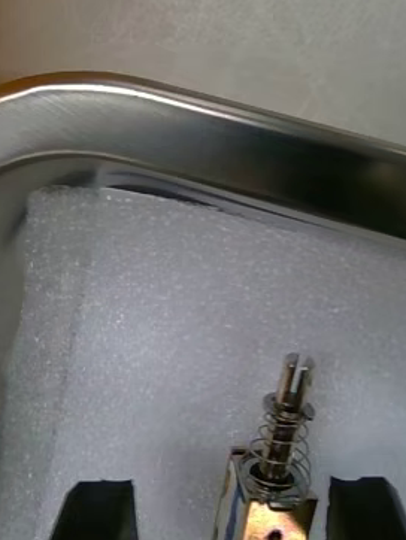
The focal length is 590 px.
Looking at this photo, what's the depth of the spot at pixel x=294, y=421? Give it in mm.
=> 117 mm.
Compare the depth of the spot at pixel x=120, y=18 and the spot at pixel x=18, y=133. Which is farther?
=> The spot at pixel x=120, y=18.
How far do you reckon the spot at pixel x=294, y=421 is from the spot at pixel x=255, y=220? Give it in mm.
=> 40 mm.
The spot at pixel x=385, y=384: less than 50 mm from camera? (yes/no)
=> No.
